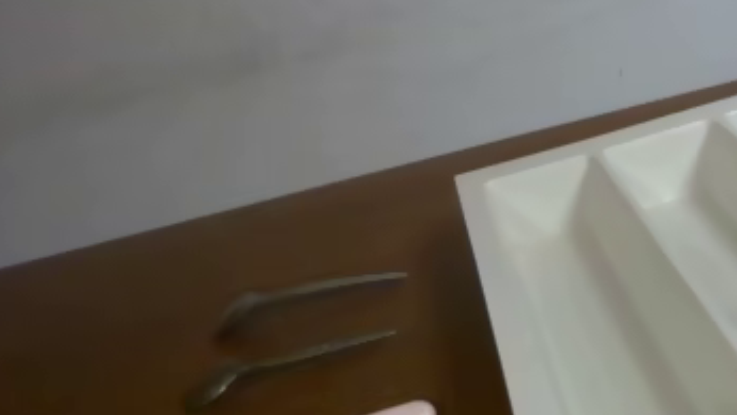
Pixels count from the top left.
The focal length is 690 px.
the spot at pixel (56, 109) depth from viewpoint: 0.630 metres
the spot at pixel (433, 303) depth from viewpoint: 0.426 metres
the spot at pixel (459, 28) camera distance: 0.569 metres
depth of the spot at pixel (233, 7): 0.578 metres
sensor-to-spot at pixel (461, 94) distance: 0.595 metres
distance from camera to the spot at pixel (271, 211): 0.628 metres
